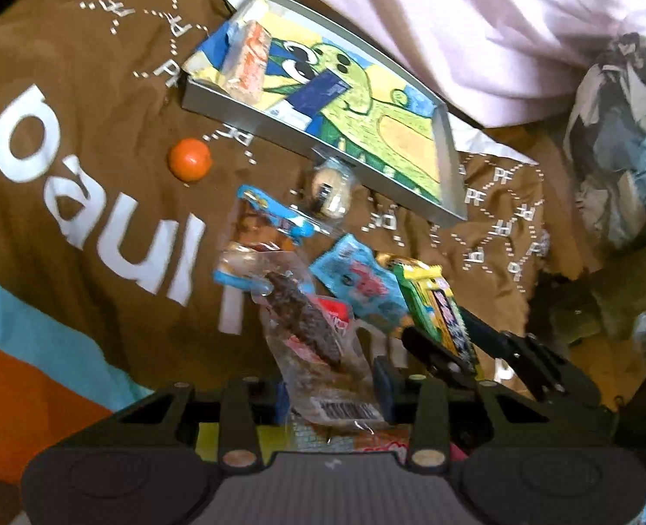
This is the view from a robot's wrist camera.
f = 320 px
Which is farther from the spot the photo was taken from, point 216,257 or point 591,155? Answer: point 591,155
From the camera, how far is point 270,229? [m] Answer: about 0.245 metres
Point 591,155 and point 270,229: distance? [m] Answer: about 0.581 metres
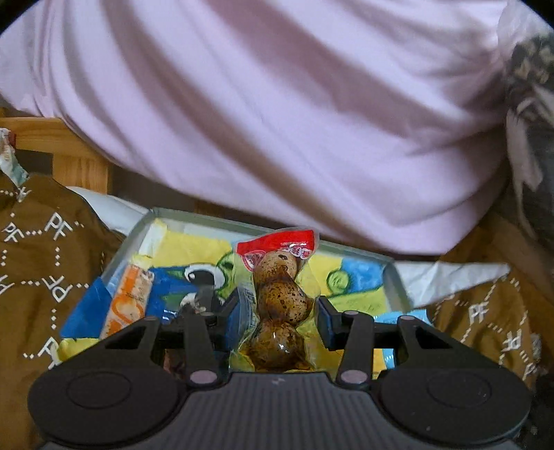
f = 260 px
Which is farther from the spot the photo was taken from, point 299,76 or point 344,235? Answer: point 344,235
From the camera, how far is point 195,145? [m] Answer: about 0.288 metres
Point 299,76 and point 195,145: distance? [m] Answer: about 0.162 metres
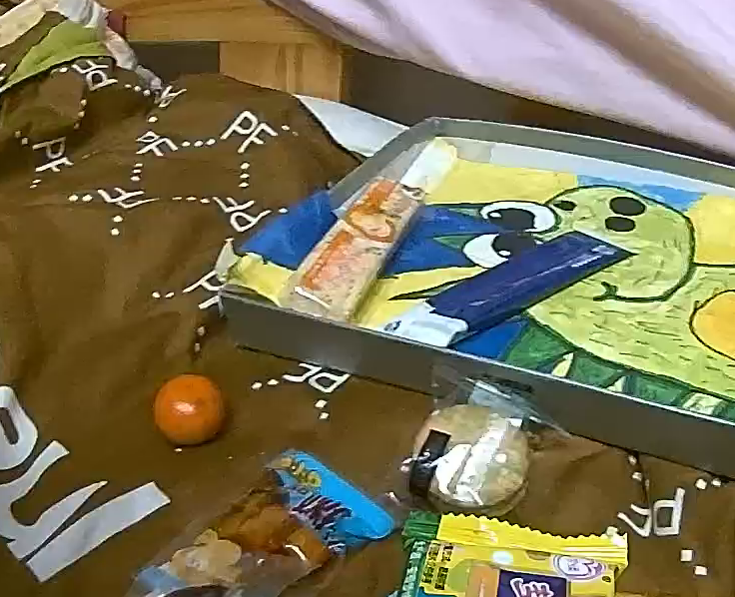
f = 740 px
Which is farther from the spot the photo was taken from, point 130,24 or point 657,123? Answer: point 130,24
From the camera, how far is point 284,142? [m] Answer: about 0.514 metres
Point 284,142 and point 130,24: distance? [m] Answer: about 0.278 metres
